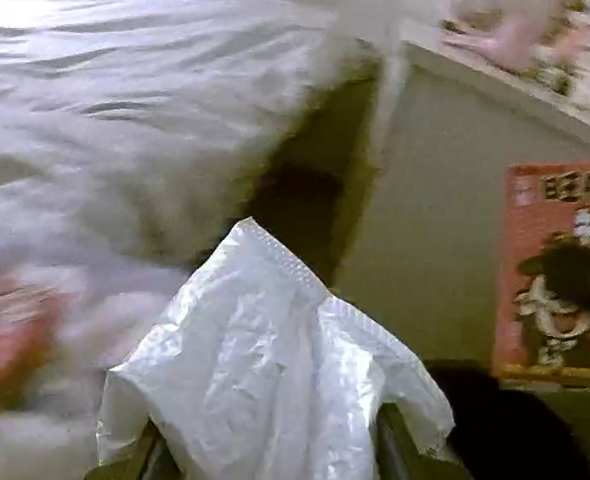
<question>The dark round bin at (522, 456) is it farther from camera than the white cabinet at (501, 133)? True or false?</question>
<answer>false</answer>
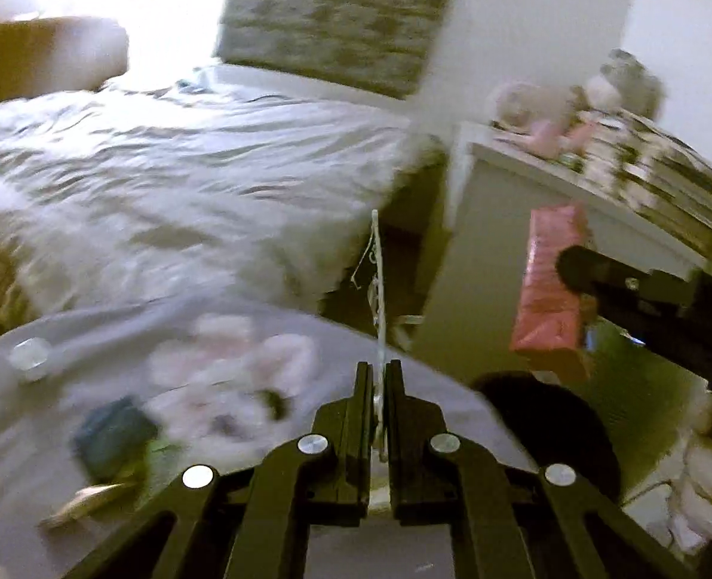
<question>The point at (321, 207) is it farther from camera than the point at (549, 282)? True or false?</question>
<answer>true</answer>
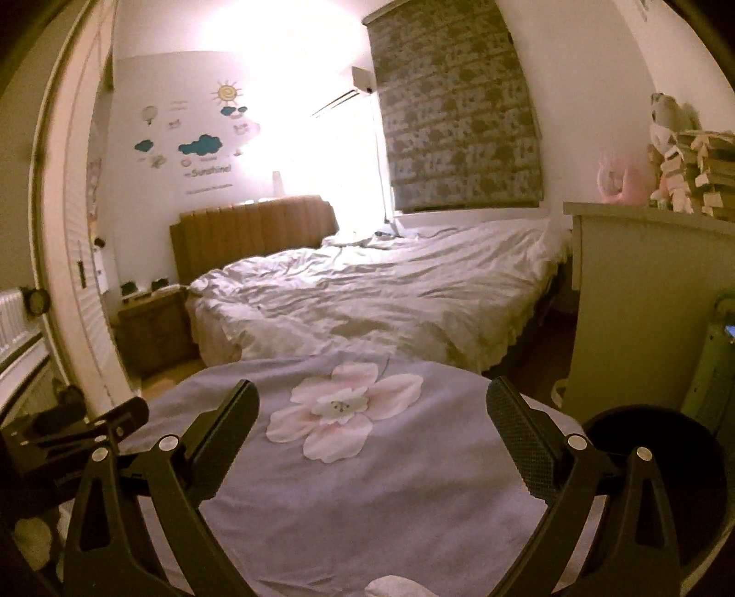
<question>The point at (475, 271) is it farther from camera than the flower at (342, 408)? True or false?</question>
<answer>true</answer>
